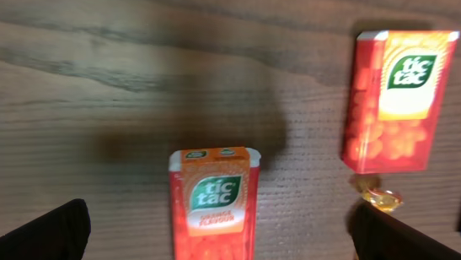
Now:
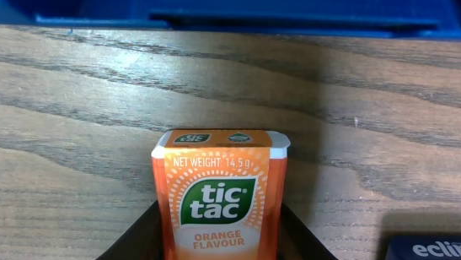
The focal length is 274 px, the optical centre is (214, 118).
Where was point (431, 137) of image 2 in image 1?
out of view
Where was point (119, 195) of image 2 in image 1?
[313, 91]
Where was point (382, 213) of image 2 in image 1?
out of view
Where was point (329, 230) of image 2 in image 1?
[451, 109]
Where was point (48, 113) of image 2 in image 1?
[270, 27]
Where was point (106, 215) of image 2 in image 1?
[302, 109]
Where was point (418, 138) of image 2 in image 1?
out of view
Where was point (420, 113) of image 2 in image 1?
out of view
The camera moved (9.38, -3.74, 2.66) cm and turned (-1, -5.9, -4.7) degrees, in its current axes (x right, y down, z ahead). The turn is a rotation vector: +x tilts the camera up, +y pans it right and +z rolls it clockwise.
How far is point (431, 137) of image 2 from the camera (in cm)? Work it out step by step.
Match in image 1: out of view, so can't triangulate
Estimated depth ≈ 9.0 cm
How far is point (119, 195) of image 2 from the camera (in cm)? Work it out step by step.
Match in image 1: (313, 91)
Lens distortion: small
Without the rotation = (313, 91) rotated by (1, 5.9, 4.7) degrees = (349, 95)
Shift in x = 349 - 119 = 230 px
Pixels from centre = 349 - 214 = 135 px
Depth = (focal length · move right - pixels from centre · move ahead) / shift = (274 · 9.38 - 135 · 2.66) / 230 = (2570.12 - 359.1) / 230 = 2211.02 / 230 = 9.6 cm
